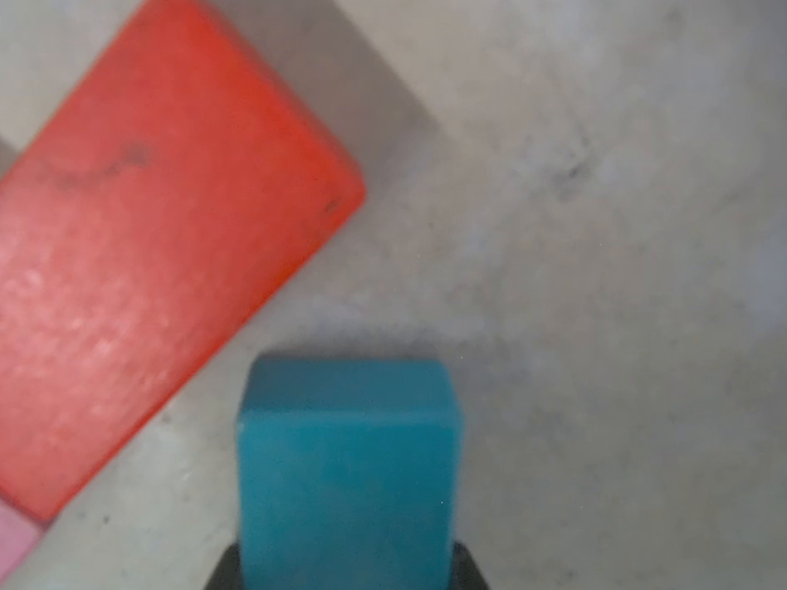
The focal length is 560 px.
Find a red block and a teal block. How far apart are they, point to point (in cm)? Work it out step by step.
Red block: pixel (179, 187), depth: about 5.9 cm
Teal block: pixel (351, 428), depth: about 7.0 cm
Difference in the image plane: about 3.3 cm
Depth difference = 7.0 - 5.9 = 1.1 cm
Distance = sqrt(difference in the image plane^2 + depth difference^2) = sqrt(3.3^2 + 1.1^2) = 3.5 cm
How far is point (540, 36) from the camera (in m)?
0.069
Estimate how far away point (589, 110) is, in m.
0.072
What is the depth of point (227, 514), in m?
0.090
